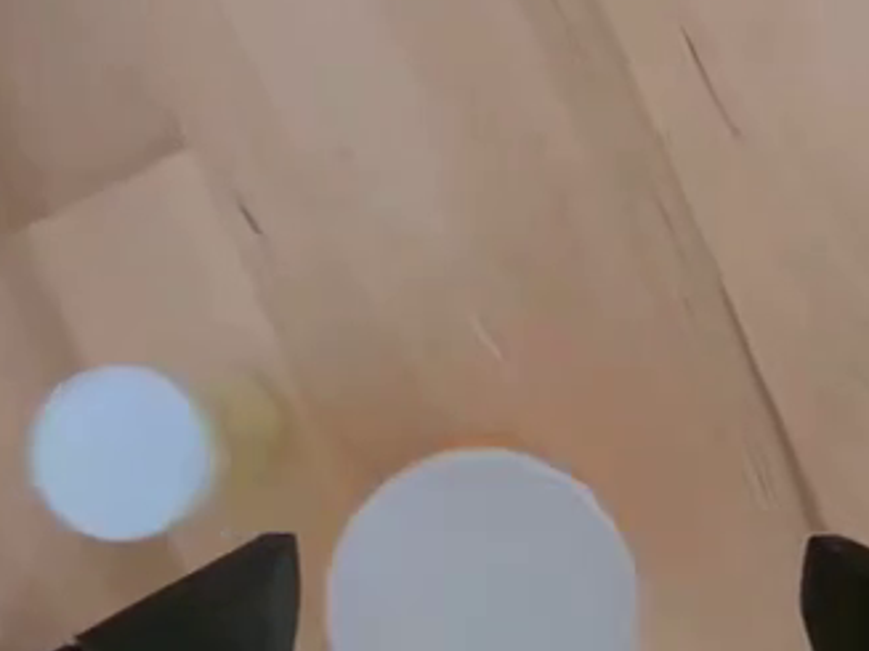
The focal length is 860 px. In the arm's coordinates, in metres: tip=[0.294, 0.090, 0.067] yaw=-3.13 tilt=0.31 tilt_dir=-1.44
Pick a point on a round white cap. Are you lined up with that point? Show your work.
Round white cap: at (482, 561)
Spot straight below the gripper: (560, 543)
Offset right in the picture ≈ -0.011 m
Offset up in the picture ≈ -0.003 m
Picture right, in the arm's axes = (cos(yaw), sin(yaw)) = (cos(-3.13), sin(-3.13)) = (-1.000, -0.012)
Picture up, in the arm's axes = (-sin(yaw), cos(yaw)) = (0.012, -1.000)
Move = offset right × picture right + offset up × picture up = -0.011 × (-1.000, -0.012) + (-0.003) × (0.012, -1.000) = (0.011, 0.003) m
Goal = tip + move = (0.294, 0.090) + (0.011, 0.003) = (0.305, 0.093) m
Distance to move = √(0.011² + 0.003²) = 0.011 m
Lined up (within 0.02 m)? 0.011 < 0.02, so yes
